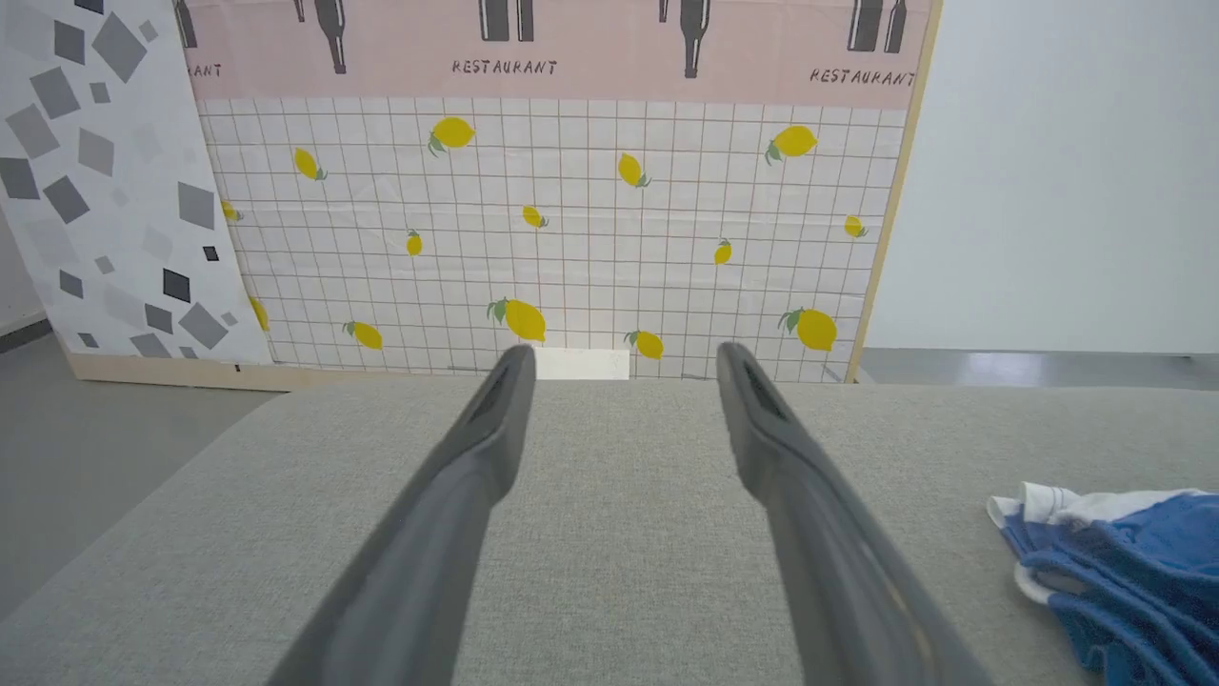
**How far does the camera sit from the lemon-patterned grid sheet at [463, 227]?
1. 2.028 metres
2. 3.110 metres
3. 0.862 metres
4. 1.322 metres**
3.

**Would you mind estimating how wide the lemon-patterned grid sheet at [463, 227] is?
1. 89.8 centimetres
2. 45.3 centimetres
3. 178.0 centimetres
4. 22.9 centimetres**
2.

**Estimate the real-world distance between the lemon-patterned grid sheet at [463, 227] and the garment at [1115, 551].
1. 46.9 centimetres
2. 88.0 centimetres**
2.

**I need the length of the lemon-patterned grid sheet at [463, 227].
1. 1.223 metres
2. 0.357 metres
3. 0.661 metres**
1.

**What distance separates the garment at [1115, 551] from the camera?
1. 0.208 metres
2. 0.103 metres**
1.

